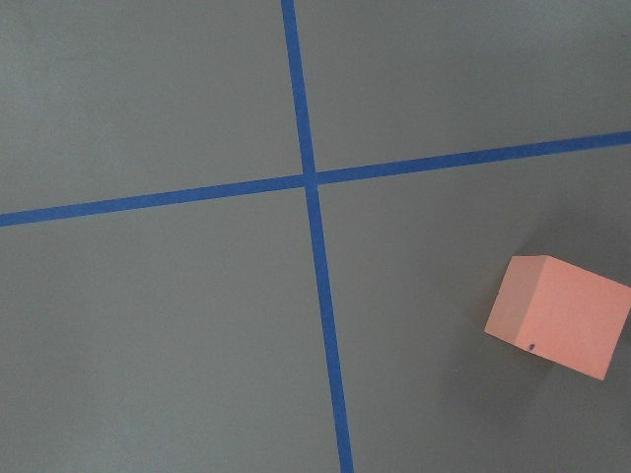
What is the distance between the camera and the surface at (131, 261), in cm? It's 36.3 cm away.
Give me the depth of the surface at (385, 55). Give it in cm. 35.9 cm from the camera.
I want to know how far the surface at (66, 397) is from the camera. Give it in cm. The depth is 36.2 cm.
